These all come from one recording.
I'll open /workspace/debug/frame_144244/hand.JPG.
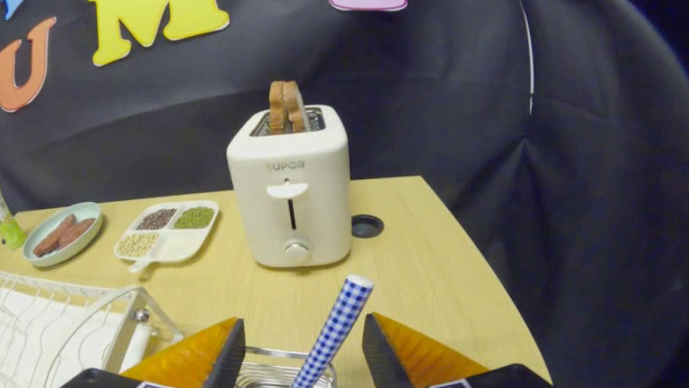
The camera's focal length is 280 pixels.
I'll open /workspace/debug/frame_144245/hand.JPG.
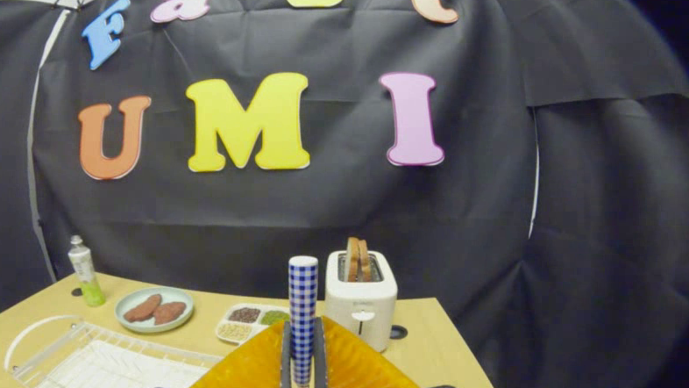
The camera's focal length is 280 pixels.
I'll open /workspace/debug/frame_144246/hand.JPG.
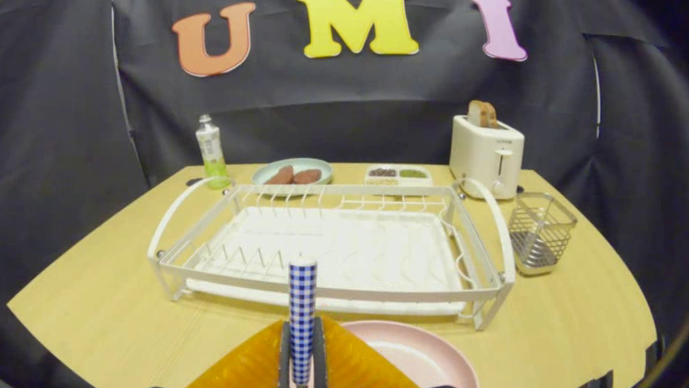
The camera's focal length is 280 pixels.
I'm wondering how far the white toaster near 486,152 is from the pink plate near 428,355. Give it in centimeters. 44.6
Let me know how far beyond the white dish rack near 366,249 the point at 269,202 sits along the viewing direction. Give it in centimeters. 16.9
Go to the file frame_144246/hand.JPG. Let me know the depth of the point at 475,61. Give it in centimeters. 70.2
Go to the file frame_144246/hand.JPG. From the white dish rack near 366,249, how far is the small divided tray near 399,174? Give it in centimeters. 34.6
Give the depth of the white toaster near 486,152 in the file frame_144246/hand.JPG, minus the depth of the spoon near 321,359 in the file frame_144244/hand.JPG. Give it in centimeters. 42.2
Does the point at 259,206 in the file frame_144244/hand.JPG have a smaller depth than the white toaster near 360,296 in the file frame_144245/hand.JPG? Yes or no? yes
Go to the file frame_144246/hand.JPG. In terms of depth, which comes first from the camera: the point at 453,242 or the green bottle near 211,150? point at 453,242
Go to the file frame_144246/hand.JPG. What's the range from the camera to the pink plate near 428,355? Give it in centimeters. 23.2
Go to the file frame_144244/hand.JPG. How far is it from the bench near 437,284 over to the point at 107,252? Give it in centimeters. 48.2
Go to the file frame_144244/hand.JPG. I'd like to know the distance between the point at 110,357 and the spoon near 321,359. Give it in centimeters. 15.4
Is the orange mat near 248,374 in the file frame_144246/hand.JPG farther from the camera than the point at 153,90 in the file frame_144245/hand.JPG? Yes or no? no
